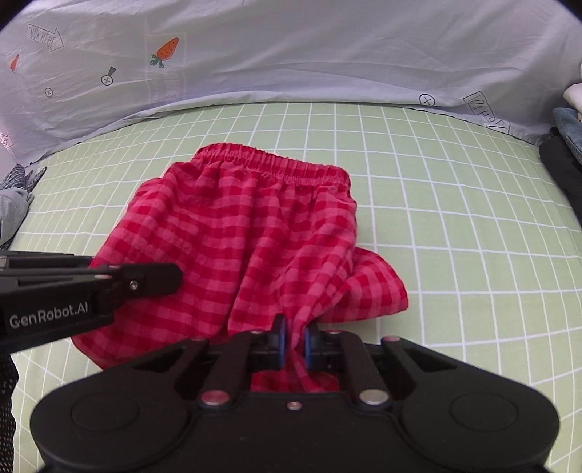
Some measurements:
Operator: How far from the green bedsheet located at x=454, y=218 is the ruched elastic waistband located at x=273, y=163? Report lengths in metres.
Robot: About 0.20 metres.
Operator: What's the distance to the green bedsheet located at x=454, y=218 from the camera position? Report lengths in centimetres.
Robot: Close to 25 centimetres.
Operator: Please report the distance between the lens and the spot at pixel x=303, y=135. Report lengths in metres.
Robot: Estimated at 0.34 metres.
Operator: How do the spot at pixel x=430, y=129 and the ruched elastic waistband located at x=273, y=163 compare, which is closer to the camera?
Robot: Pretty sure it's the ruched elastic waistband located at x=273, y=163.
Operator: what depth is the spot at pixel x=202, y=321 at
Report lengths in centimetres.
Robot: That's 14 centimetres.
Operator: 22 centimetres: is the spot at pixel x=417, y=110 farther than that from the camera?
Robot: Yep.
